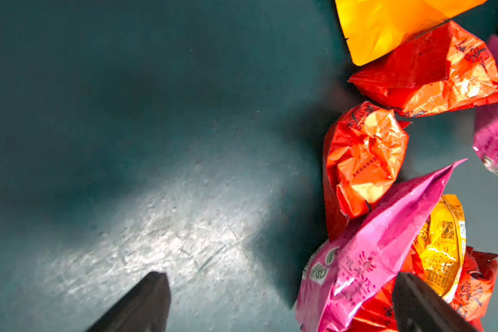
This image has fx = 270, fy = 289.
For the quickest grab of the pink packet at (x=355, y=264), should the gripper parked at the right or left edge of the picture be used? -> Right.
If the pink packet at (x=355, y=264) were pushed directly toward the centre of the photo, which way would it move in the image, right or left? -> Left.
